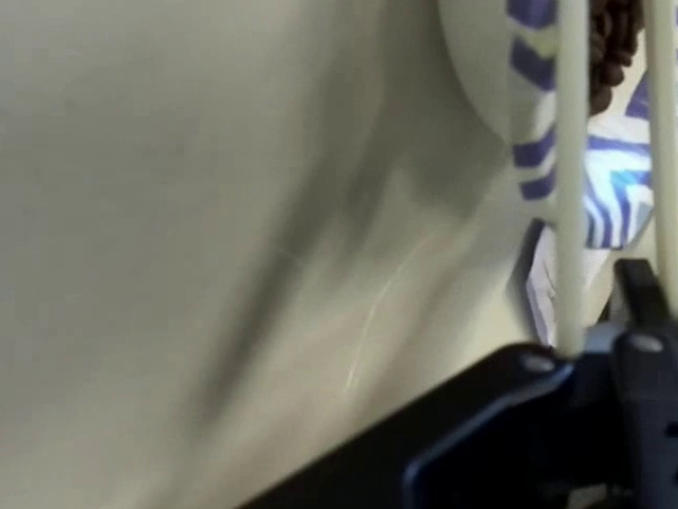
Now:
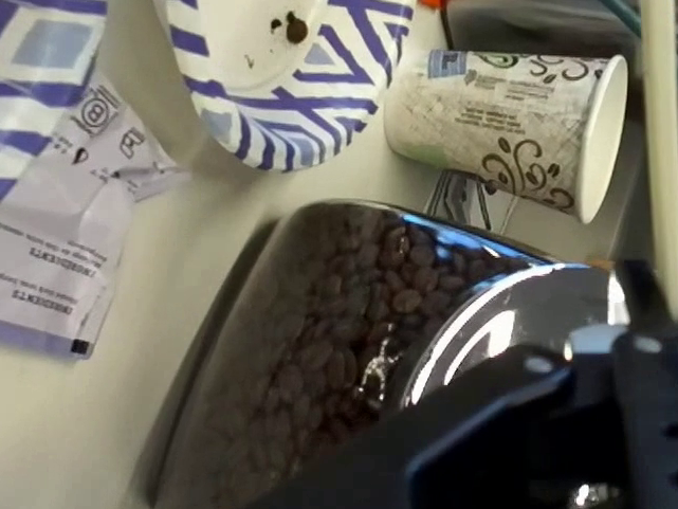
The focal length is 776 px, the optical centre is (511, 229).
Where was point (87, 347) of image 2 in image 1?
hidden
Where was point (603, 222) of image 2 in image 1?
out of view
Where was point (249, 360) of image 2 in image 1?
hidden
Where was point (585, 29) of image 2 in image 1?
out of view
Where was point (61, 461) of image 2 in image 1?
hidden
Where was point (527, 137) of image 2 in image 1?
out of view
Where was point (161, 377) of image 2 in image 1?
hidden
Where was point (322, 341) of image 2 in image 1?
out of view
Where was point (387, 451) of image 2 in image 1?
on the gripper
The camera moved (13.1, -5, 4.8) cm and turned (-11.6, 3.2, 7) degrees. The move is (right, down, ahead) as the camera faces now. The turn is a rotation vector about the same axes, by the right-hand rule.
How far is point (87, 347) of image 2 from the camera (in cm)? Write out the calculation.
Match in image 1: hidden, so can't triangulate
Depth by eye ≈ 23.9 cm
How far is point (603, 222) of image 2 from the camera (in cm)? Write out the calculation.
Match in image 1: out of view, so can't triangulate
Depth by eye ≈ 61.2 cm
